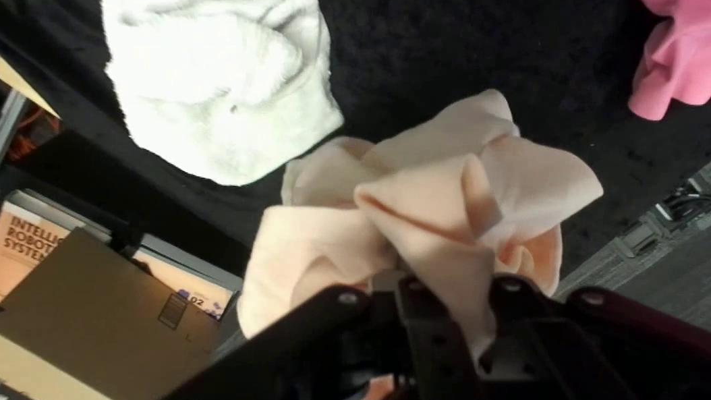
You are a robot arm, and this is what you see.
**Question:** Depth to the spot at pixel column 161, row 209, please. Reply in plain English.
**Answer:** The distance between the lens and the spot at pixel column 161, row 209 is 1.019 m.

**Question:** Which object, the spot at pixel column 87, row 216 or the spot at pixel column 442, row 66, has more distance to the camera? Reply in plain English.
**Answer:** Of the spot at pixel column 87, row 216 and the spot at pixel column 442, row 66, the one sitting further away is the spot at pixel column 87, row 216.

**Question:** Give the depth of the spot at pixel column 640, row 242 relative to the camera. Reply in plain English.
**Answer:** The estimated depth of the spot at pixel column 640, row 242 from the camera is 1.595 m.

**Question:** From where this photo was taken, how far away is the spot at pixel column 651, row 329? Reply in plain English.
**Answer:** The distance from the camera to the spot at pixel column 651, row 329 is 0.110 m.

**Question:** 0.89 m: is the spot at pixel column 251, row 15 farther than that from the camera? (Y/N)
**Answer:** N

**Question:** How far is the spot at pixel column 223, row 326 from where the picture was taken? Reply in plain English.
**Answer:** From where the picture was taken, the spot at pixel column 223, row 326 is about 1.011 m away.

